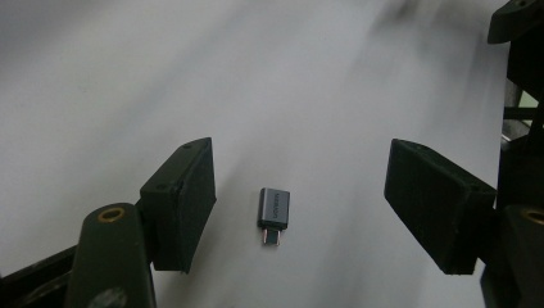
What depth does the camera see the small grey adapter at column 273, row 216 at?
13.2 centimeters

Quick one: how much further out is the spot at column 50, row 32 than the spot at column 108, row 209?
7.9 centimeters

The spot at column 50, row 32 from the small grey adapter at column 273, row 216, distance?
15.1 centimeters

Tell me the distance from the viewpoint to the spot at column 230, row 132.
15.2 centimeters

